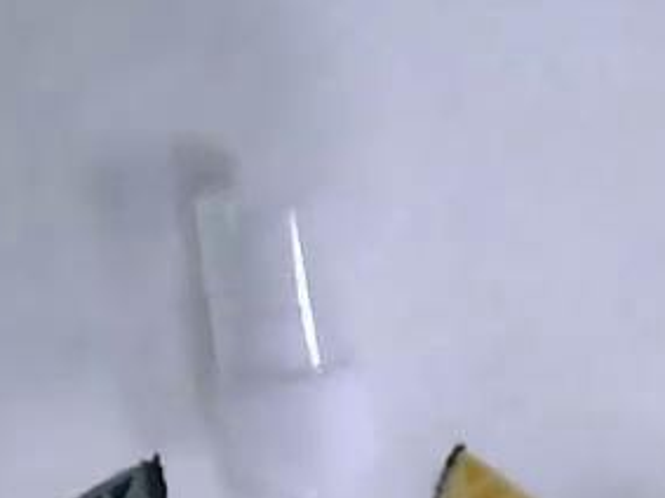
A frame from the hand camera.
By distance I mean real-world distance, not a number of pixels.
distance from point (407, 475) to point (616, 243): 5.8 centimetres
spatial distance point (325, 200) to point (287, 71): 2.2 centimetres
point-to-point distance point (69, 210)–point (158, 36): 3.1 centimetres
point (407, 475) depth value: 18.8 centimetres
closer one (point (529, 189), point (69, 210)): point (69, 210)
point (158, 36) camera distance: 16.5 centimetres
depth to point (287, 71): 17.4 centimetres
